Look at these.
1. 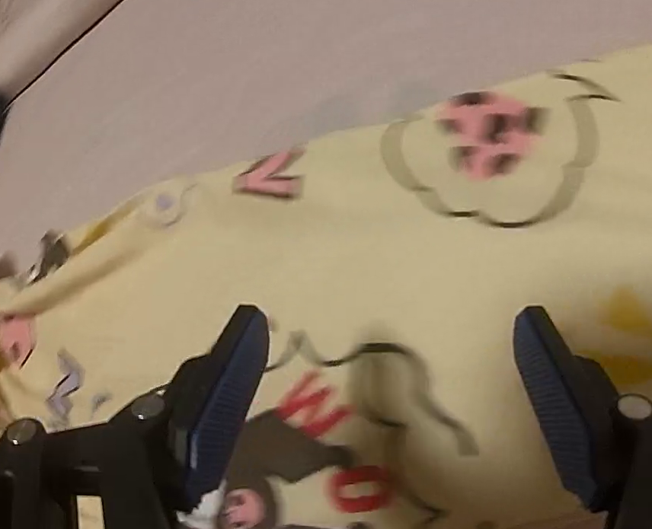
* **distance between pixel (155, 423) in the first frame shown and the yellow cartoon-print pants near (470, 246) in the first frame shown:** 13 centimeters
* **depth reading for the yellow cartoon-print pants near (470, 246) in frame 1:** 17 centimeters
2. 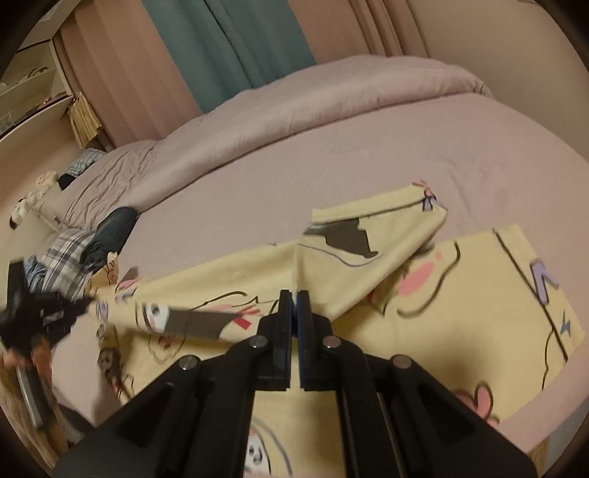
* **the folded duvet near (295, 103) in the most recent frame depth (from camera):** 51 centimeters
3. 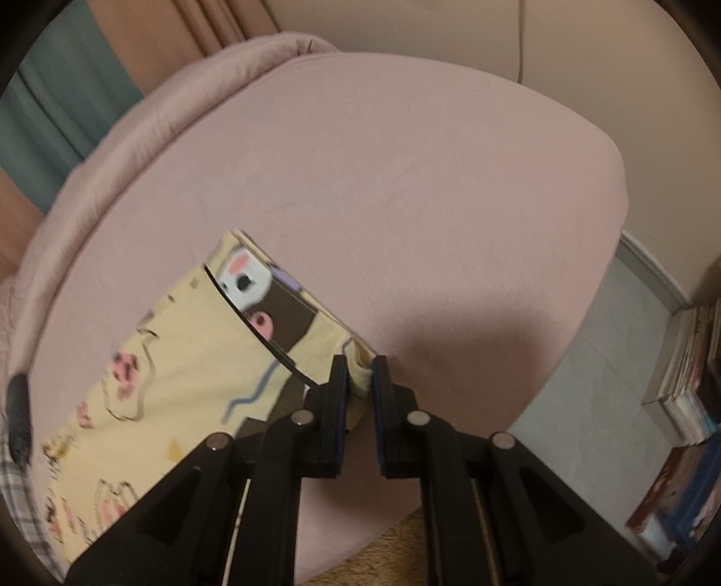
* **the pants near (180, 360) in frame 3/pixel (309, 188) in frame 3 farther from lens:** pixel (309, 188) in frame 3
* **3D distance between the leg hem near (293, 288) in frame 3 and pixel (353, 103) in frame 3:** 23 centimeters
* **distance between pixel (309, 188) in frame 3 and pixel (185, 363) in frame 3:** 16 centimeters
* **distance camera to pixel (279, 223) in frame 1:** 22 centimeters
